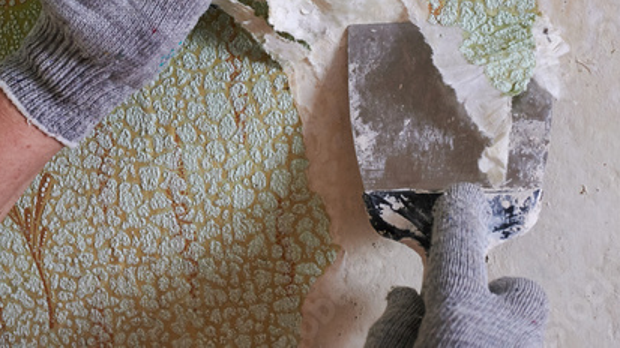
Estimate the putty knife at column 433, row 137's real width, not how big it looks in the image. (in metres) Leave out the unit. 0.118
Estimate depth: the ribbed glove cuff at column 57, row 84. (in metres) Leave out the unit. 0.428
